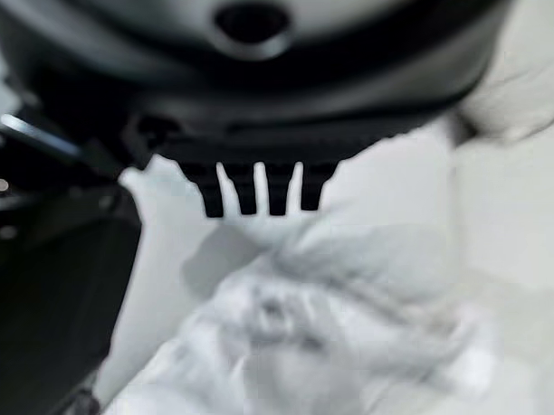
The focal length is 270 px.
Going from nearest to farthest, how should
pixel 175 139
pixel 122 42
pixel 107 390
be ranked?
pixel 122 42 < pixel 175 139 < pixel 107 390

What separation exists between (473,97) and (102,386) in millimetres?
780

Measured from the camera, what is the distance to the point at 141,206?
42.6cm

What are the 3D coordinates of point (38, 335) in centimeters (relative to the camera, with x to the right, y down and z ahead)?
(-5.2, 2.8, 5.7)

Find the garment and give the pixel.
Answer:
[327, 337]

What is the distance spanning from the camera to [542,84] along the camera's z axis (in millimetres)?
453

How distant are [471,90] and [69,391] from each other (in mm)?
127

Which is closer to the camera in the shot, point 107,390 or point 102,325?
point 102,325

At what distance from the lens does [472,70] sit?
0.063 meters

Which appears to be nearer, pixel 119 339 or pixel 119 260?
pixel 119 260

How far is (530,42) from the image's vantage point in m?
0.463

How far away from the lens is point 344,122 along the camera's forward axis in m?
0.065

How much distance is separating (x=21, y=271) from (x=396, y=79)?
0.270ft

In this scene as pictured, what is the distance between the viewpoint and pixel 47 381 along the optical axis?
6.0 cm

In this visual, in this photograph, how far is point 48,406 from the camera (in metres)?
0.062

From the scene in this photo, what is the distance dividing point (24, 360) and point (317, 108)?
0.081 meters

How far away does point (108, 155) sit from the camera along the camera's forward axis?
62 millimetres

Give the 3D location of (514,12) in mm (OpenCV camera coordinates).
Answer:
(404, -332, 477)
